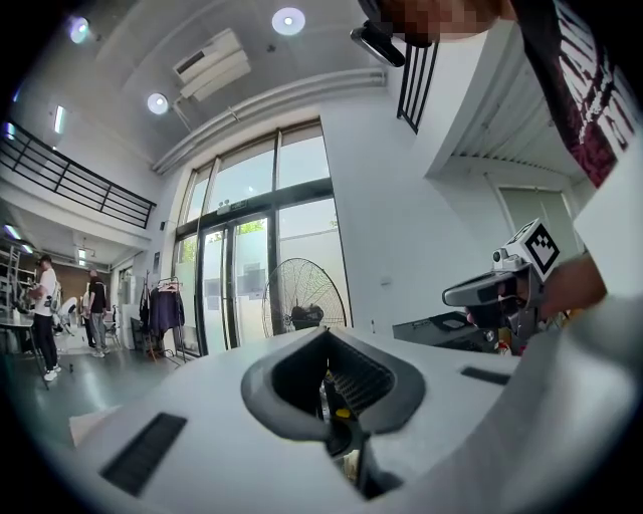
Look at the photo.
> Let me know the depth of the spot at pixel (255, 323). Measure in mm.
about 1889 mm
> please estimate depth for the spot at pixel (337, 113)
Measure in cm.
about 200.8 cm
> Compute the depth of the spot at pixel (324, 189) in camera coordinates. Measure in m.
about 2.025 m
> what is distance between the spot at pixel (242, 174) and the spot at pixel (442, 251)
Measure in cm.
about 342.9 cm
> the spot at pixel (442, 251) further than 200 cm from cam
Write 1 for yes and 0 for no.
0
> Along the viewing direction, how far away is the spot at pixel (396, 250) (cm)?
about 145.4 cm
